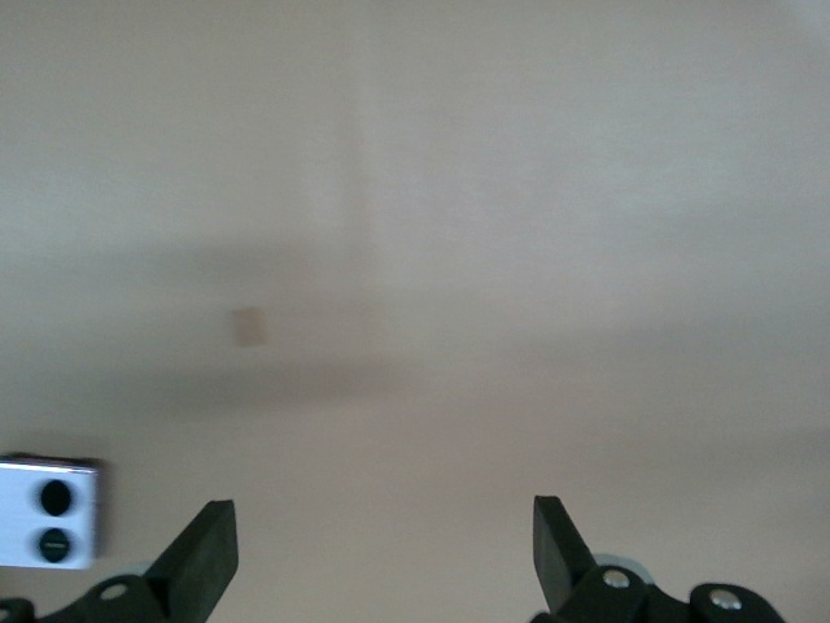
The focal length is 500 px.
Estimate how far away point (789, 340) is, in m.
0.422
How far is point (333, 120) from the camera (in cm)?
36.3
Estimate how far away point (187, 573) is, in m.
0.118
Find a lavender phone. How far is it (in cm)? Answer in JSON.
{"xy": [48, 513], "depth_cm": 38.8}
